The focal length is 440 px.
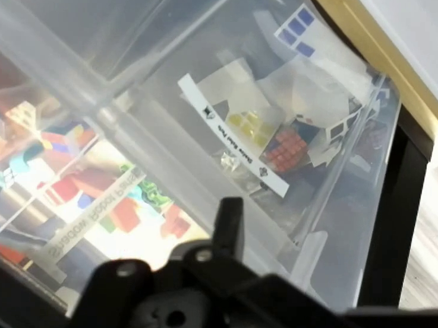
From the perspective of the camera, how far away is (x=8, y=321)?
185 mm

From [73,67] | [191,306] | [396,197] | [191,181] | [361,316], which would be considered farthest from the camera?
[396,197]

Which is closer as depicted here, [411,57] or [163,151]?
[163,151]

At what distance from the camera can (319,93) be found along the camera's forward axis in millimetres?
371

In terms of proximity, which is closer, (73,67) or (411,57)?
(73,67)

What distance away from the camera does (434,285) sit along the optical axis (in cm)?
180.9

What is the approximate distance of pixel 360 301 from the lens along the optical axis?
11.79 inches

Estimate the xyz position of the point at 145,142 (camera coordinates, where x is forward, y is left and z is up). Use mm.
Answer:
(194, 31, 9)

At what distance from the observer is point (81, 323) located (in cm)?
9.3

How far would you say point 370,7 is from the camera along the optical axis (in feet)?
1.525

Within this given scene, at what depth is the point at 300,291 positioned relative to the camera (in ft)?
0.300

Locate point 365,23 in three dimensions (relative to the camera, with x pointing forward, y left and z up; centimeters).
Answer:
(43.9, -15.2, 14.7)

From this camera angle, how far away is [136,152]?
19.1 cm

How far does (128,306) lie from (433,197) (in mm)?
1680

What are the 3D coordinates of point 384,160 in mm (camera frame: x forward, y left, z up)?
(344, -135, 3)

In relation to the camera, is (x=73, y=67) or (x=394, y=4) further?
(x=394, y=4)

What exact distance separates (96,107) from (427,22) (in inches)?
20.68

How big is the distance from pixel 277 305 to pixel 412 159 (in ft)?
1.277

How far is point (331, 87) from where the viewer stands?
0.373 meters

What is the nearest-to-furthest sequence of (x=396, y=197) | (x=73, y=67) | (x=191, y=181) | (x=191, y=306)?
(x=191, y=306) → (x=73, y=67) → (x=191, y=181) → (x=396, y=197)

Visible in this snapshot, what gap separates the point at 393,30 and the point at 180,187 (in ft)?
1.256

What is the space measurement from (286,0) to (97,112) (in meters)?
0.258

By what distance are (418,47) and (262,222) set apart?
1.285 ft
